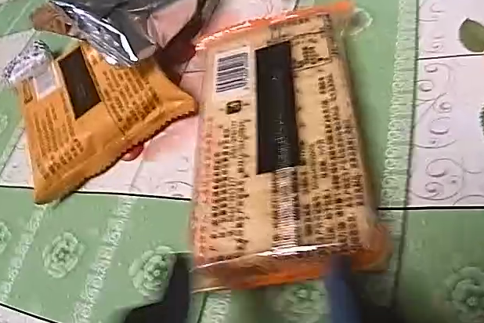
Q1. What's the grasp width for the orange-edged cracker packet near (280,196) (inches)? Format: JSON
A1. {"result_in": 2.2}

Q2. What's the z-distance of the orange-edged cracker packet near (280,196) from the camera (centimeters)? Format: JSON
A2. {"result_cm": 14.3}

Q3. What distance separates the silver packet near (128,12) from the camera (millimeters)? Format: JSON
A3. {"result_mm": 207}

